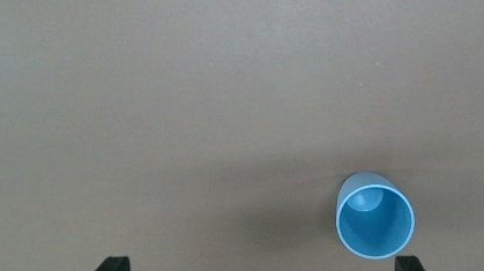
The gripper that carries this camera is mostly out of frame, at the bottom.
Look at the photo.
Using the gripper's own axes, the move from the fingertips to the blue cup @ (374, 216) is 10.9 cm right, 11.4 cm down and 36.8 cm forward.
